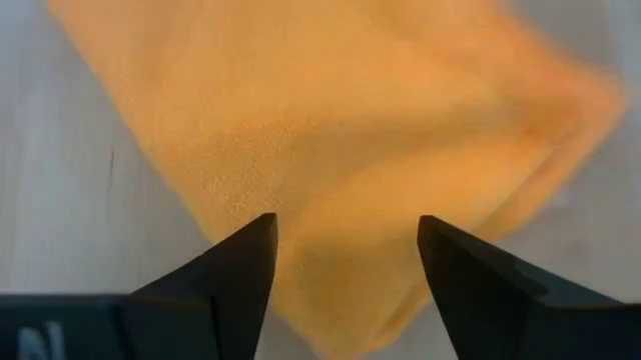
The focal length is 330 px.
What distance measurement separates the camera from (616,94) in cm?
15.2

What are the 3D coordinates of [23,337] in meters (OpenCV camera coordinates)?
(-0.034, 0.018, 0.037)

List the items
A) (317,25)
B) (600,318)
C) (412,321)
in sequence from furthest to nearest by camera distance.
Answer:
(317,25) → (412,321) → (600,318)

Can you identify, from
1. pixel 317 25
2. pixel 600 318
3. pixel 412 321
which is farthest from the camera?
pixel 317 25

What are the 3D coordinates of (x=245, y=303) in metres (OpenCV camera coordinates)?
(-0.015, 0.026, 0.068)

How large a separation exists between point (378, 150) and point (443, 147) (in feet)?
0.094

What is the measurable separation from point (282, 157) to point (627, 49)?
17.7 cm

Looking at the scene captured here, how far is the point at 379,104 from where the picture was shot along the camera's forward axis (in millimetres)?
143

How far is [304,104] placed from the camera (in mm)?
143

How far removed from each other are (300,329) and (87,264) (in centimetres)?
8.9

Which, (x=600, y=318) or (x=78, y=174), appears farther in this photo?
(x=78, y=174)

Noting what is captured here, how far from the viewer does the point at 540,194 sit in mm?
138

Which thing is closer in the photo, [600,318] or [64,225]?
[600,318]

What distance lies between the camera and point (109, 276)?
12.8 cm

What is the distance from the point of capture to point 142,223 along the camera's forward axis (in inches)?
5.21

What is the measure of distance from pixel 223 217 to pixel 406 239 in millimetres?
75

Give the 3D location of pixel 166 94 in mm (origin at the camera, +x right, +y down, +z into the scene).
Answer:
(-67, -38, 142)

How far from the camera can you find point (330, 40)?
149 millimetres

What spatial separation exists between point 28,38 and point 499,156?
0.220m

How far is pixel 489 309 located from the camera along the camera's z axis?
7.1cm

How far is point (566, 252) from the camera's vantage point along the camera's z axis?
0.444ft

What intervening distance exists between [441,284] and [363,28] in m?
0.117
